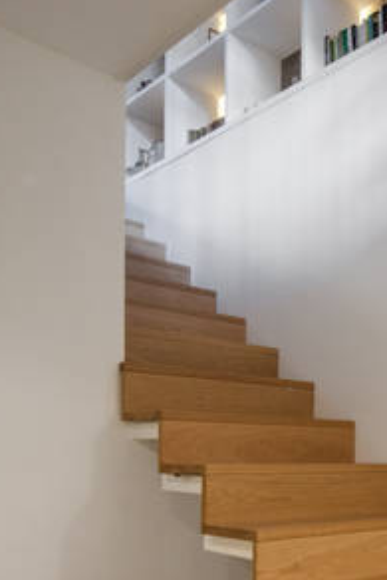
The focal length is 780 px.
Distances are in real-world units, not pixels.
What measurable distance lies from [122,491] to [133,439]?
19 cm

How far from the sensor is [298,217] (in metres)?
3.78

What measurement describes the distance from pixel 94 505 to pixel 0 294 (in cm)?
81

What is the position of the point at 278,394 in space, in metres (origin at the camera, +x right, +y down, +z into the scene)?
(0.37, 0.45, 3.34)

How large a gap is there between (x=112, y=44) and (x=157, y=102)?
2.75 metres

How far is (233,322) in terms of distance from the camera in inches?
156

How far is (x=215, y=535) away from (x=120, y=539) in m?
0.52

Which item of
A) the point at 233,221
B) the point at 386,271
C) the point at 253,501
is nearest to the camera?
the point at 253,501

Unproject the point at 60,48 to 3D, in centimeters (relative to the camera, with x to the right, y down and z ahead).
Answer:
(-49, -89, 289)

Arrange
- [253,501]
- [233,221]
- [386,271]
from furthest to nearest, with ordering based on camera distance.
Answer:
[233,221] → [386,271] → [253,501]

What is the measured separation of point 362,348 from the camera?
333cm

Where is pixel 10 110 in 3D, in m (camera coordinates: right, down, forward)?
(-0.63, -0.63, 2.77)

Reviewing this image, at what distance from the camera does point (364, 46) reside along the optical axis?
347 cm

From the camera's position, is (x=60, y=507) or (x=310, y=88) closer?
(x=60, y=507)

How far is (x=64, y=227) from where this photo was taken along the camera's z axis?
2.86 m

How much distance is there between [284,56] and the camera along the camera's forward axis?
4670 millimetres

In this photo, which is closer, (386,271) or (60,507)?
(60,507)

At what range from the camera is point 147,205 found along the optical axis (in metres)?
5.10

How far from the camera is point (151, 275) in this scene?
13.9 feet

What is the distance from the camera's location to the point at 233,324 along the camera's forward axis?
3.95 metres

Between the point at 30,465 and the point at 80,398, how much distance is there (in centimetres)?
29

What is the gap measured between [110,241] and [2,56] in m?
0.75

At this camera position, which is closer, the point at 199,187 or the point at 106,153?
the point at 106,153
